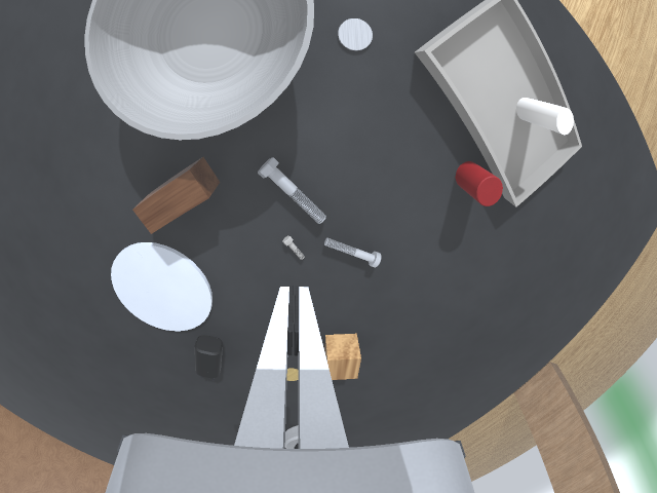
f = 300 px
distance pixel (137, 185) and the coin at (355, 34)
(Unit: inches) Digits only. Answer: 6.9
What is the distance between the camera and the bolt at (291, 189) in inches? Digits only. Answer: 7.4
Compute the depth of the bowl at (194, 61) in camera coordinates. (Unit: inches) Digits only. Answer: 5.6
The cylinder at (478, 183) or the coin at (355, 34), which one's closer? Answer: coin
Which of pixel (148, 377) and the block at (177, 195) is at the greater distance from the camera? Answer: pixel (148, 377)
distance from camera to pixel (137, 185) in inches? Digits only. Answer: 7.2
